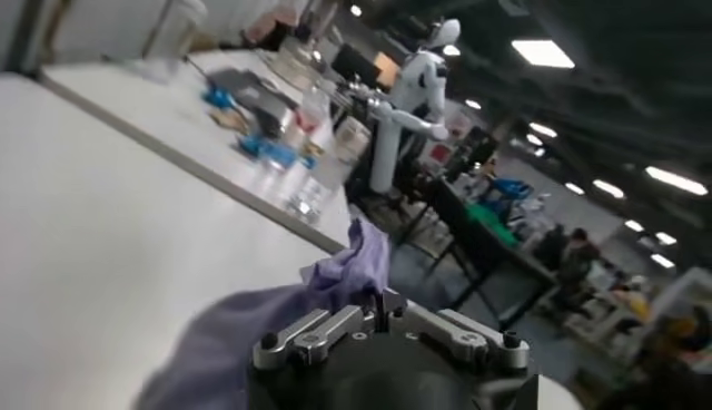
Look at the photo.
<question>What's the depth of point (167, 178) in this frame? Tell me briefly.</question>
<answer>About 52 cm.</answer>
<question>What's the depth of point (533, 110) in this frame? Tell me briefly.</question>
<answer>About 702 cm.</answer>
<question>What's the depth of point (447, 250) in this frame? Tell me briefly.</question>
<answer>About 356 cm.</answer>
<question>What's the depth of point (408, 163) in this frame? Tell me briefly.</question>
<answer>About 396 cm.</answer>
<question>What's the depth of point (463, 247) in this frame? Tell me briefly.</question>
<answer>About 267 cm.</answer>
